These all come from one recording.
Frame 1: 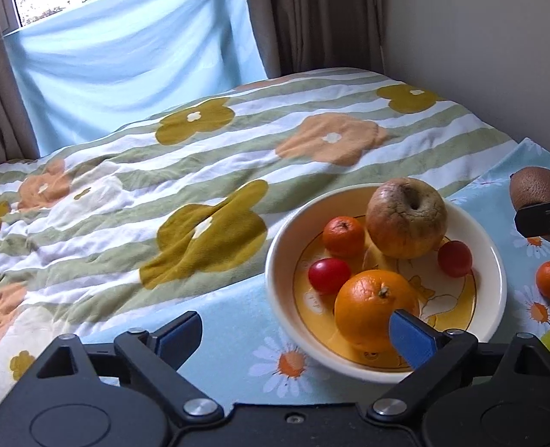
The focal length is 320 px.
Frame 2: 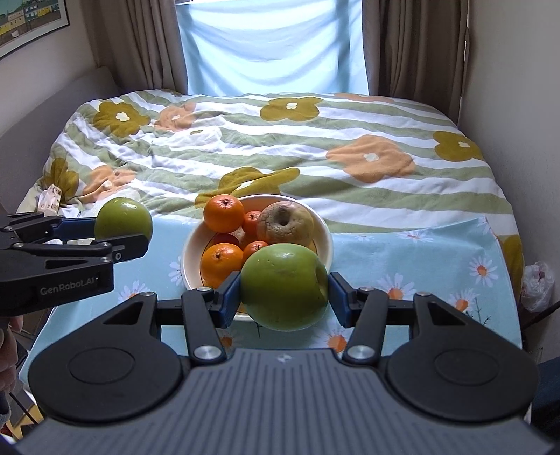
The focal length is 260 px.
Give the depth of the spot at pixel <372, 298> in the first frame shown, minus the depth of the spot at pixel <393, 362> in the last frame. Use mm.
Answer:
145 mm
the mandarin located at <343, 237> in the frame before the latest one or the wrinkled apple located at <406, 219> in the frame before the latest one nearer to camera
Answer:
the wrinkled apple
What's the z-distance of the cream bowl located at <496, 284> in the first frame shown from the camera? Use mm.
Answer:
209 mm
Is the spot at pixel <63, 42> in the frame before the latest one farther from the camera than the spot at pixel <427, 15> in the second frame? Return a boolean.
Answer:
true
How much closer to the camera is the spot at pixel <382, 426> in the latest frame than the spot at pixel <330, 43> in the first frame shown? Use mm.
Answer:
1239 mm
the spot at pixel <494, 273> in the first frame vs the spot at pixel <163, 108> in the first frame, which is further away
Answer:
the spot at pixel <163, 108> in the first frame
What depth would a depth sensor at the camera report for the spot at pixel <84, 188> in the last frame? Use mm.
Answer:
825 mm
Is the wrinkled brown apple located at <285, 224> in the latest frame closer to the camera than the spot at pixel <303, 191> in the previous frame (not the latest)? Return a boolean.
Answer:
true
